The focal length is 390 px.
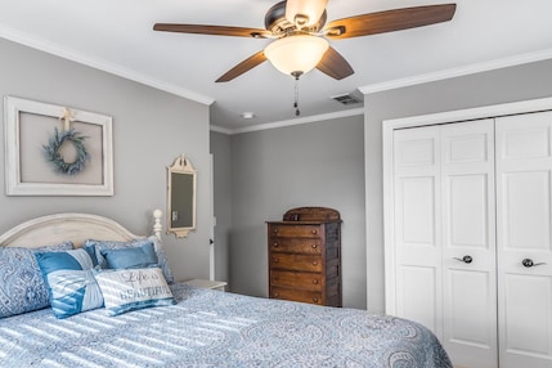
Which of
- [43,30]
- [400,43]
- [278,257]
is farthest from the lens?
[278,257]

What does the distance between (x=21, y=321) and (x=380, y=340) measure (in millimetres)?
1756

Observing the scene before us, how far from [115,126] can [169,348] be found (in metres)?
2.14

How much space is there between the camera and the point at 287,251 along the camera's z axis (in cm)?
452

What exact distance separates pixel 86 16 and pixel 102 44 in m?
0.39

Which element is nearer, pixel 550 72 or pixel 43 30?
pixel 43 30

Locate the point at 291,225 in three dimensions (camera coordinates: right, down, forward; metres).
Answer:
(0.16, 0.49, 4.52)

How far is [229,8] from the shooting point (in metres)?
2.29

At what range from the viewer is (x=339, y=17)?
2.50m

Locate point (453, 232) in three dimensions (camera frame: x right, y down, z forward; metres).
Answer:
(1.51, 0.43, 3.55)

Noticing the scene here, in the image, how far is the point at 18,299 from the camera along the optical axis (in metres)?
1.91

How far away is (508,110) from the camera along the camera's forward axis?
134 inches

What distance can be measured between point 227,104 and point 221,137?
133 centimetres

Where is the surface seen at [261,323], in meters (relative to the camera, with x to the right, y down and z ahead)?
(-0.08, 0.70, 1.91)

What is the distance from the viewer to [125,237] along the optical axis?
9.62ft

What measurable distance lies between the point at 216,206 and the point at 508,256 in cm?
349

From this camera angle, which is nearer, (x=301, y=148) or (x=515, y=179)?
(x=515, y=179)

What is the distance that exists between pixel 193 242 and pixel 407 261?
206 centimetres

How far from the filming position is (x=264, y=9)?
7.69 ft

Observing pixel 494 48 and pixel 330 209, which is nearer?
pixel 494 48

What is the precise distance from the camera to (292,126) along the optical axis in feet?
17.5

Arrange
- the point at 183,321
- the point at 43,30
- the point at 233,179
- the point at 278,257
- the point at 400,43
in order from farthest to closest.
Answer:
the point at 233,179 > the point at 278,257 > the point at 400,43 > the point at 43,30 > the point at 183,321

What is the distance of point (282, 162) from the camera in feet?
17.6
